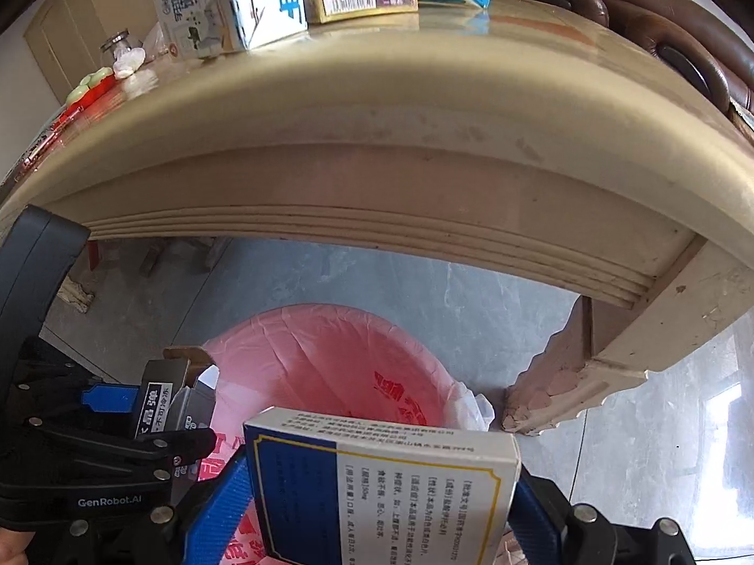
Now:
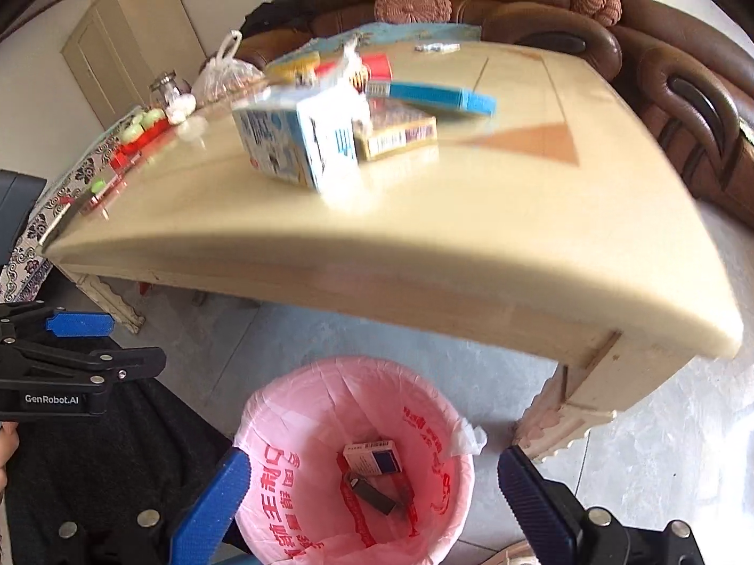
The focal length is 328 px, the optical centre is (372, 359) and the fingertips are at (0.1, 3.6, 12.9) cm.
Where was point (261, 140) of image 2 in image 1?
[181, 13]
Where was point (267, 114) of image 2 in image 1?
out of view
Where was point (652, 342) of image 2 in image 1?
[735, 264]
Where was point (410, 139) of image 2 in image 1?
[381, 5]
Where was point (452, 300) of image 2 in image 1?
[448, 190]
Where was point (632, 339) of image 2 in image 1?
[709, 261]
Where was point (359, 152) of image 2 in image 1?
[310, 11]
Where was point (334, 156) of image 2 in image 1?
[273, 13]
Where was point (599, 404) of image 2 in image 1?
[633, 361]
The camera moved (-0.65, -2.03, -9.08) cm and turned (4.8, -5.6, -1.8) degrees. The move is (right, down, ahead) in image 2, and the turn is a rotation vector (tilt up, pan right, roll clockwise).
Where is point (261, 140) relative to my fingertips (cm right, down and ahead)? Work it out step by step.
Same point in image 1: (181, 13)
Lens distortion: too large to triangulate
Depth: about 18.4 cm
Right of the camera: about -7.9 cm
Down from the camera: about -15.4 cm
From the fingertips = (right, down, depth) - fingertips = (-7.9, -15.4, 18.4) - (0.1, 3.6, 12.9) = (-8.0, -19.0, 5.5) cm
Between the fingers? no
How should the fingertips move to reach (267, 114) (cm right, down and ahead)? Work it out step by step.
Same point in image 1: out of view, so can't triangulate
Depth: about 15.7 cm
Right of the camera: about -6.7 cm
Down from the camera: about -15.5 cm
From the fingertips = (right, down, depth) - fingertips = (-6.7, -15.5, 15.7) - (0.1, 3.6, 12.9) = (-6.8, -19.1, 2.8) cm
Between the fingers? no
